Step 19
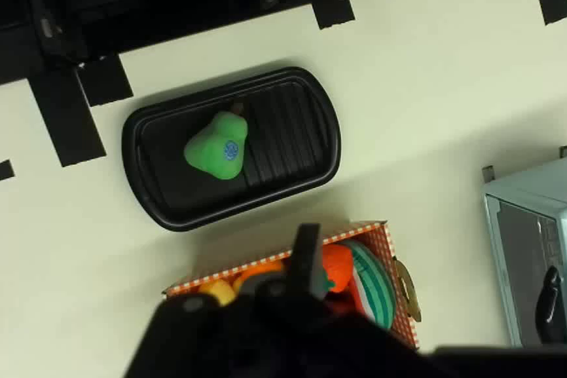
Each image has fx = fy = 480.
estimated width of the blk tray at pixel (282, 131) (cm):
15.8
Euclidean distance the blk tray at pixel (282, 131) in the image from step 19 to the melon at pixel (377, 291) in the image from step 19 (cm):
23.3
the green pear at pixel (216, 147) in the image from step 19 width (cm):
5.8
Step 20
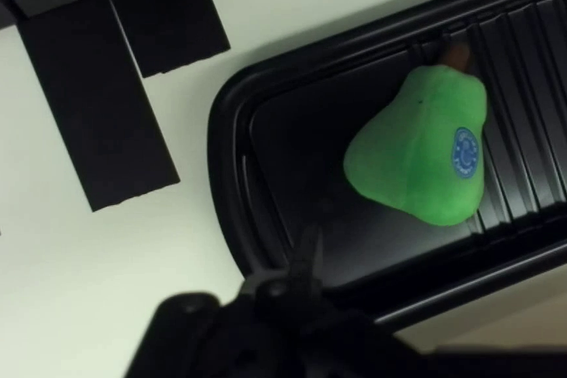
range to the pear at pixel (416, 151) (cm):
21.1
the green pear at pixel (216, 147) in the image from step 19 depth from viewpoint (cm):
54.2
